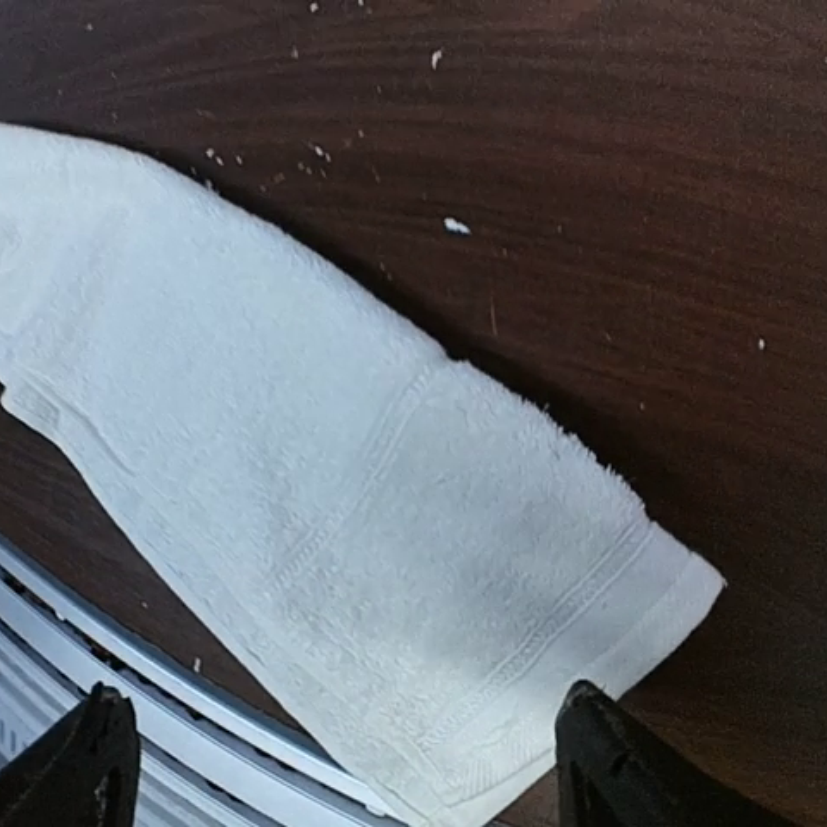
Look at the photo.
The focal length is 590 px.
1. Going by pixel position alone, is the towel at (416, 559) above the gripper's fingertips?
Yes.
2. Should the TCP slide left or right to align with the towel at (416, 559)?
To line up with the towel, the gripper must shift right.
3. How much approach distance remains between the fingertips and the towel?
For the fingertips to be even with the towel, the arm must advance 2.9in.
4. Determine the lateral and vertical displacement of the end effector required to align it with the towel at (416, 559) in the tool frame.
Aligning the claw with the towel at (416, 559) in the tool frame takes 0.9in right and 0.8in down.
